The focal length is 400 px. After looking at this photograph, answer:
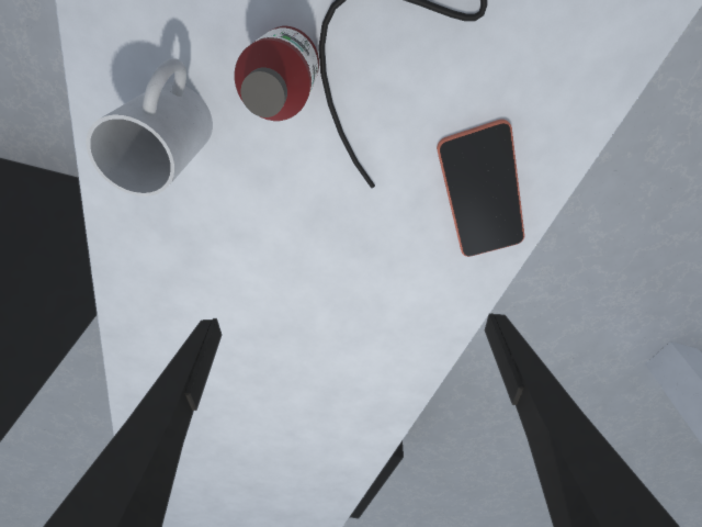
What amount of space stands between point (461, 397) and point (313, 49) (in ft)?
6.811

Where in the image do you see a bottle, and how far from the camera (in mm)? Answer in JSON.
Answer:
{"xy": [276, 74], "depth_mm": 274}

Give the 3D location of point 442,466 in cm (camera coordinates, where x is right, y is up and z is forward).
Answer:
(58.5, -129.3, 254.7)

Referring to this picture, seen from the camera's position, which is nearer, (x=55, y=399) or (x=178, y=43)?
(x=178, y=43)

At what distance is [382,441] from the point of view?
758 mm

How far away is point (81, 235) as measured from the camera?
1.349m

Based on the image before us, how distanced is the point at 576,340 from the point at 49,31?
7.404 feet

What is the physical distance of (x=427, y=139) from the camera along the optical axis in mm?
409

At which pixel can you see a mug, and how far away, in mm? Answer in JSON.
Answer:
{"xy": [137, 147], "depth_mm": 377}

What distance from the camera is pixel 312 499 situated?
91.1 cm

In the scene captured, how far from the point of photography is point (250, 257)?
50.4 cm

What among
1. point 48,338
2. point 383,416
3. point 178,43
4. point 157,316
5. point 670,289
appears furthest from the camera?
point 670,289

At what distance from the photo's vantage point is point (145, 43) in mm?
362

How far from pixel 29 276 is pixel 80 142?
0.957 m

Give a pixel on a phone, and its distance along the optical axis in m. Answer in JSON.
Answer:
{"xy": [483, 187], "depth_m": 0.430}

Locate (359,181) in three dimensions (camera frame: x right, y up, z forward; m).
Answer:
(0.009, 0.090, 0.439)

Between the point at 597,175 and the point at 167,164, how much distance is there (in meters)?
1.411

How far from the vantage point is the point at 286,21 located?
1.146 ft

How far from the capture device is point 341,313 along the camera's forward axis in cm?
55.9

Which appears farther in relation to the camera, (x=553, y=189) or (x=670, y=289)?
(x=670, y=289)
